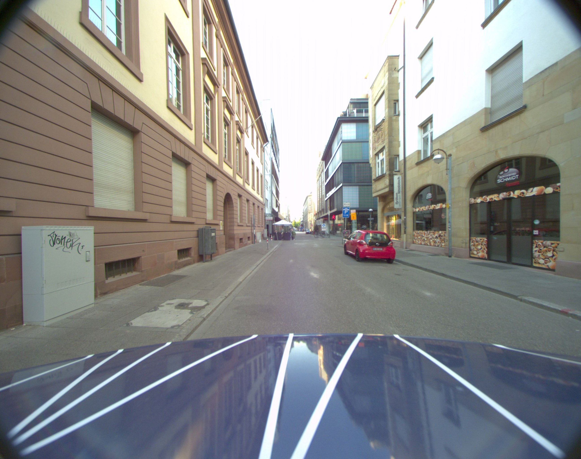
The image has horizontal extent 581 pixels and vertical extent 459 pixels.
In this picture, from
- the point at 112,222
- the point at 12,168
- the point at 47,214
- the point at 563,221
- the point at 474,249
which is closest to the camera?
the point at 12,168

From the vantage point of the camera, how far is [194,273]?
23.7 feet

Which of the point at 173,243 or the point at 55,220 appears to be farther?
the point at 173,243

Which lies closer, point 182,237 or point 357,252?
point 182,237

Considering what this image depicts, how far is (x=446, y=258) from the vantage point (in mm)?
9626

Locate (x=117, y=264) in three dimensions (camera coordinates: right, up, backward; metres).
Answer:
(-4.00, -0.75, -4.68)

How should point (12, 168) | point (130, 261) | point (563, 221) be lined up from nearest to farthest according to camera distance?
point (12, 168), point (130, 261), point (563, 221)

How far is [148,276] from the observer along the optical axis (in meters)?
5.68

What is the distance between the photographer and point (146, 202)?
5.67 metres

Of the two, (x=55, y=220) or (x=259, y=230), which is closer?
(x=55, y=220)

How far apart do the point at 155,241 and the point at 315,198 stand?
68588 mm

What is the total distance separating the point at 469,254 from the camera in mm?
8583

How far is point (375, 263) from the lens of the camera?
9.77 m

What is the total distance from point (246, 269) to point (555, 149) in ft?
33.4

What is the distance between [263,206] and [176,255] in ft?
65.2

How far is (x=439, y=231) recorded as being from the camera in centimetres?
1138

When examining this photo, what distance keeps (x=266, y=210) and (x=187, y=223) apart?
876 inches

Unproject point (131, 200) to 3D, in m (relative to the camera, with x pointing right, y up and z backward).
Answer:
(-4.22, 0.82, -5.37)

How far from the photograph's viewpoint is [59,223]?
3.58 metres

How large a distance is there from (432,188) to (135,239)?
13.9 m

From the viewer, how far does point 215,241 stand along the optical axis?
10.2 metres

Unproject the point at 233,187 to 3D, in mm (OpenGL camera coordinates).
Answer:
(-3940, 2984, -13781)

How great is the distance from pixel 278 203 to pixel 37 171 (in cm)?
4548
